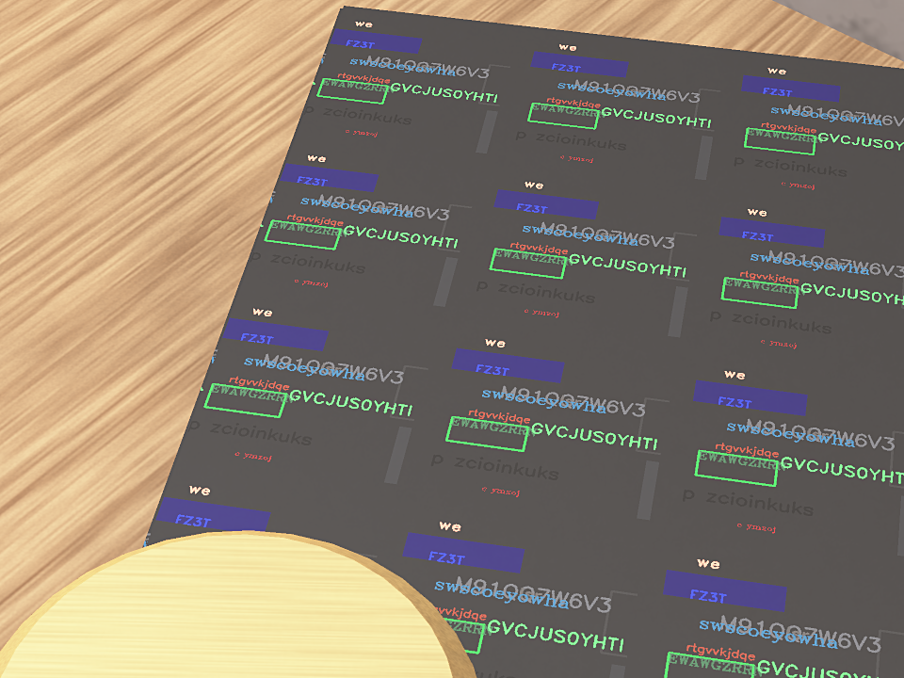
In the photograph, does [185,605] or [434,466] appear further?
[434,466]

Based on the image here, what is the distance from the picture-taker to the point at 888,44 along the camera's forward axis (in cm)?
91.6

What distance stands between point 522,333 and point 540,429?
29 millimetres

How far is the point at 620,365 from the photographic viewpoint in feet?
1.608

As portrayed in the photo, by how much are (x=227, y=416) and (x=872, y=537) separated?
0.140m

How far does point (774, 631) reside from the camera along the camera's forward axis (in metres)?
0.439

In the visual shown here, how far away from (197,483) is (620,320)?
0.104 meters

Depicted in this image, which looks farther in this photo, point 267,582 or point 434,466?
point 434,466

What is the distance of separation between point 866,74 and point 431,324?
141 millimetres

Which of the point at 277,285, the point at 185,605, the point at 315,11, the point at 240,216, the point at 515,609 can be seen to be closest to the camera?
the point at 185,605

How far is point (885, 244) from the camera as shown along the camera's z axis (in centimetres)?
51.7

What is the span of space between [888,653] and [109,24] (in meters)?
0.282

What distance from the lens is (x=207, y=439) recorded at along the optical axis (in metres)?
0.476

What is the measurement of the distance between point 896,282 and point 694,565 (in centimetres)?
9.8

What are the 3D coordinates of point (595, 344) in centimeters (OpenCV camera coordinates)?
(3.2, 0.1, 49.5)

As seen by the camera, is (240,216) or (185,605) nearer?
(185,605)

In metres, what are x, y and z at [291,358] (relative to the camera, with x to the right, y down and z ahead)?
(-0.036, 0.004, 0.493)

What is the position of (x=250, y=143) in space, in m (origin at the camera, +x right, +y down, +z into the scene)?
(-0.051, -0.050, 0.562)

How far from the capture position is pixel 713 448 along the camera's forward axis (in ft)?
1.552

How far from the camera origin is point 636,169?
1.758ft

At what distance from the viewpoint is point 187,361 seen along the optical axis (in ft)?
1.669

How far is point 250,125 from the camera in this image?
567 mm

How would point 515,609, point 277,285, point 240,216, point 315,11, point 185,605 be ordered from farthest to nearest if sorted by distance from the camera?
point 315,11 > point 240,216 > point 277,285 > point 515,609 > point 185,605
